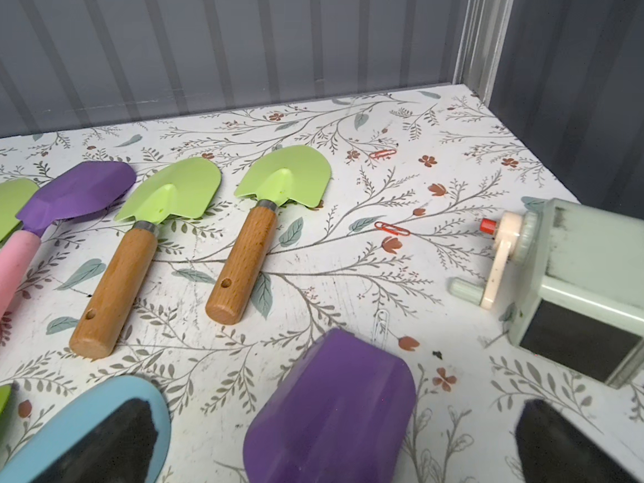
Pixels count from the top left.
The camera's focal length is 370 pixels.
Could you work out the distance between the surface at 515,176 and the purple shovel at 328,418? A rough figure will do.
25 centimetres

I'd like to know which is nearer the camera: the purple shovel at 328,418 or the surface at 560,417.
the surface at 560,417

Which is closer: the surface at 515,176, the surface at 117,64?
the surface at 515,176

